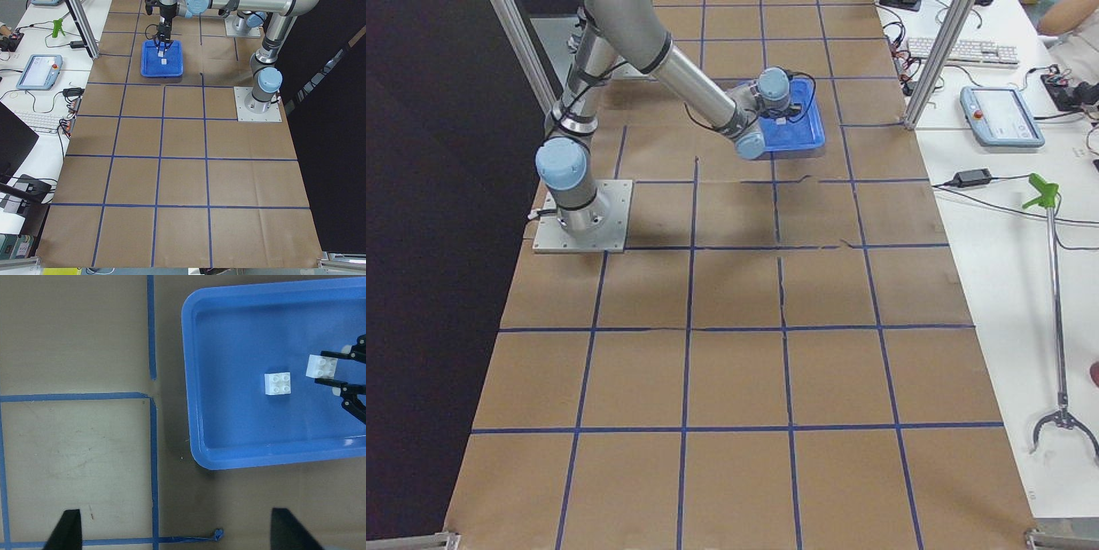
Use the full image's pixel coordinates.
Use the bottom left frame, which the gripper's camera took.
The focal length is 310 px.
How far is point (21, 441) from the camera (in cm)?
48.7
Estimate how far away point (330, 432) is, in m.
0.496
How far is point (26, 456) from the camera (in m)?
0.489
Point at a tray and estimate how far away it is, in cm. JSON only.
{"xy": [239, 338], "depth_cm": 47.8}
